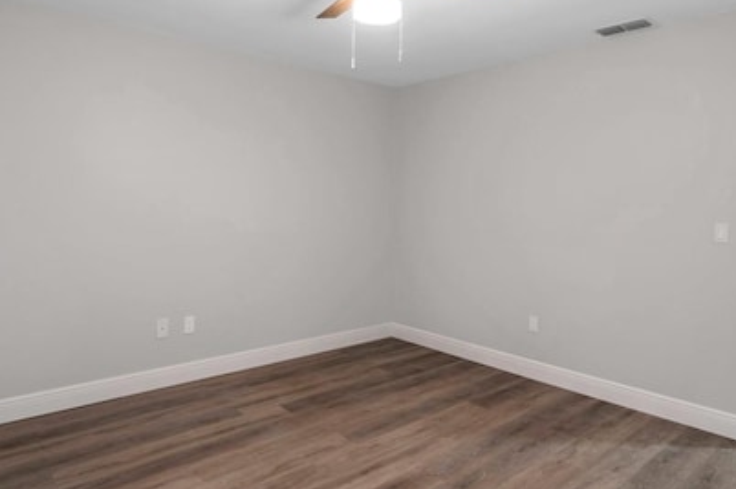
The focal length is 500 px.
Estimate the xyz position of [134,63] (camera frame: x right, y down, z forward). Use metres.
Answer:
(-1.66, -1.30, 3.51)

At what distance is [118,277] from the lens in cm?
360

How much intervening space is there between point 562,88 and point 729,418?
7.92 feet

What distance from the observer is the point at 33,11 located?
3.09m

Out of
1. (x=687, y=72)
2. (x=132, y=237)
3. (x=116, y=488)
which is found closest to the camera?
(x=116, y=488)

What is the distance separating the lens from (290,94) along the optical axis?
4356mm

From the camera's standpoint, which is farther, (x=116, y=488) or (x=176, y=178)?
(x=176, y=178)

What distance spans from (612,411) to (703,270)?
110 centimetres

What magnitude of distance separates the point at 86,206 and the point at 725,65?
4.17m

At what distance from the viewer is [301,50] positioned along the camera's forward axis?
390 cm

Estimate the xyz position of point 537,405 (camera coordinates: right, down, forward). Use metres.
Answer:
(1.16, 1.09, 3.54)

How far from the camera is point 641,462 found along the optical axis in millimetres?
2780

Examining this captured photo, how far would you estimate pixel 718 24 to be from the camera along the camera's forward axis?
9.58 feet

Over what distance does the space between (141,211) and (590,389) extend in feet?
11.4

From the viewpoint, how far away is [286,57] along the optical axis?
4.12 meters

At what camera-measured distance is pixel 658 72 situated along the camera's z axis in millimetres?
3212

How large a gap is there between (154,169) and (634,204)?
3406 millimetres

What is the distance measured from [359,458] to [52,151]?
8.78 feet

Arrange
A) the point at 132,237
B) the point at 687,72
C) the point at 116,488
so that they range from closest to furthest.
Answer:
the point at 116,488 < the point at 687,72 < the point at 132,237

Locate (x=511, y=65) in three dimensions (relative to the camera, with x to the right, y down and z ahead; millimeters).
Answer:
(1206, -1514, 4070)

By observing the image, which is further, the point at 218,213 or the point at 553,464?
the point at 218,213

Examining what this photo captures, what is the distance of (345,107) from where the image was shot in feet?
15.6

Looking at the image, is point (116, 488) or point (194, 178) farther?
point (194, 178)
